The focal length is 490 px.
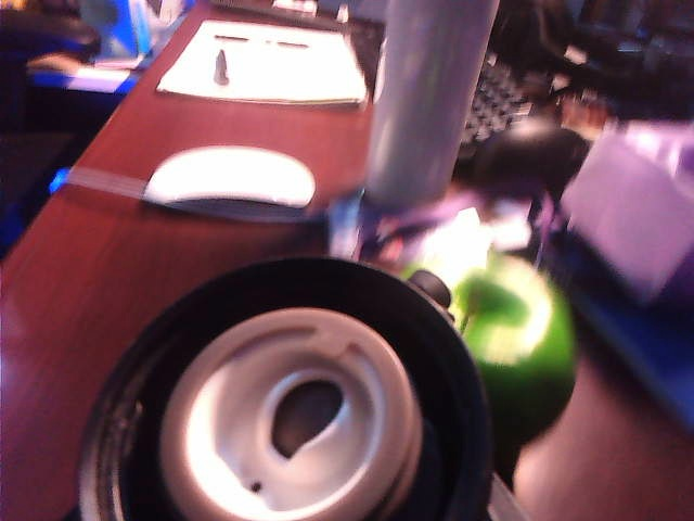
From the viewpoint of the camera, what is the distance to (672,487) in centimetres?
20.7

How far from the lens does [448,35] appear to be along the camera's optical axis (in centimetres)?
29.3

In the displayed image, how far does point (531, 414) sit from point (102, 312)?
0.206 m

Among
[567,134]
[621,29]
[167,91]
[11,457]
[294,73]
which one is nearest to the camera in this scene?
[11,457]

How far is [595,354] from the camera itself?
26.8 cm

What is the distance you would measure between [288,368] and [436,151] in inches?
11.04

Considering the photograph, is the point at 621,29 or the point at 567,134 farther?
the point at 621,29

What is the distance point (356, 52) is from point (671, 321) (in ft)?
1.801

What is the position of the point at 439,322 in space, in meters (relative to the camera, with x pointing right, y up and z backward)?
(0.015, -0.011, -0.084)

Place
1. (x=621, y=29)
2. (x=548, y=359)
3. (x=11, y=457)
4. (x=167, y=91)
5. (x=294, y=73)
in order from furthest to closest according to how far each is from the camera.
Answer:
(x=621, y=29)
(x=294, y=73)
(x=167, y=91)
(x=11, y=457)
(x=548, y=359)

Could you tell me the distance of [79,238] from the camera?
0.297m

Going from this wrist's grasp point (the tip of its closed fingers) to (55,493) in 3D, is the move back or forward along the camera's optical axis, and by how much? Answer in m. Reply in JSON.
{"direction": "forward", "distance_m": 0.081}

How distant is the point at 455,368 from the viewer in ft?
0.263

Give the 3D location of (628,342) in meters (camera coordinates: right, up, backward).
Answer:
(0.149, -0.045, -0.268)

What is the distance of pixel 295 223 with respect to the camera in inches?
13.33

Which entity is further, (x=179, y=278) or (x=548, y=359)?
(x=179, y=278)

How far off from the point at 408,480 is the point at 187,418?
3.5cm

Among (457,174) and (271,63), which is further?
(271,63)

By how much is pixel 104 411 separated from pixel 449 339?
5.5cm

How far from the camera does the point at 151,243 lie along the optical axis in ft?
0.989

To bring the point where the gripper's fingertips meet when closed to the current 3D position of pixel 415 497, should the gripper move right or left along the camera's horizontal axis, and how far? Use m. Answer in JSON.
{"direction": "right", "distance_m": 0.018}

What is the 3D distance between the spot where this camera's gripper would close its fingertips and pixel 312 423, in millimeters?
19

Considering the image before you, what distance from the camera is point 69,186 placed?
343 millimetres

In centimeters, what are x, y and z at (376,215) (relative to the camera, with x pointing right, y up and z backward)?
(1.7, 3.1, -34.8)

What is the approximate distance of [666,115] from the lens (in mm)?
629

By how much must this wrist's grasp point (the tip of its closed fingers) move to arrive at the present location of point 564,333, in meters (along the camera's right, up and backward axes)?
(0.084, 0.011, -0.080)

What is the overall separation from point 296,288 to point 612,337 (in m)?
0.239
